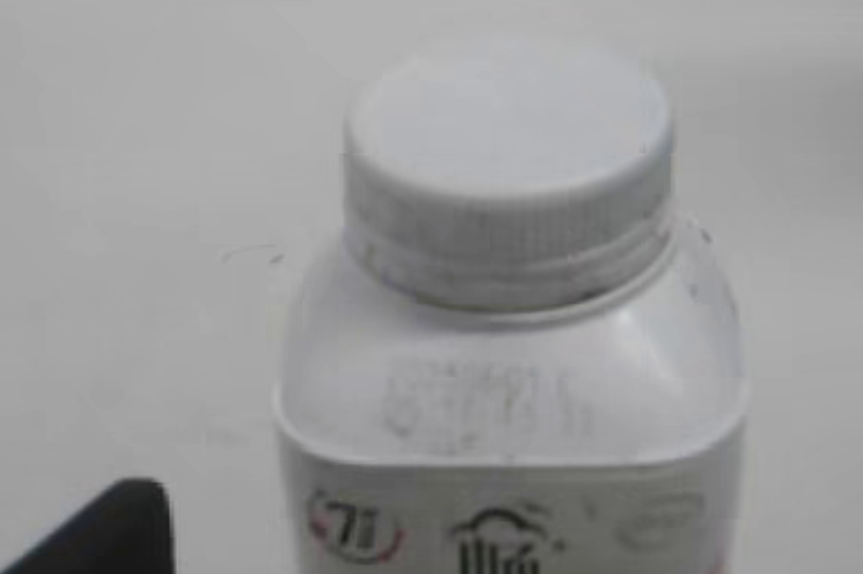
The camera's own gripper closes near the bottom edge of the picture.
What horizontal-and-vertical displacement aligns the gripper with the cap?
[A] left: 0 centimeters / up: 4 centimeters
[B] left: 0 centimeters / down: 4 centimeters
A

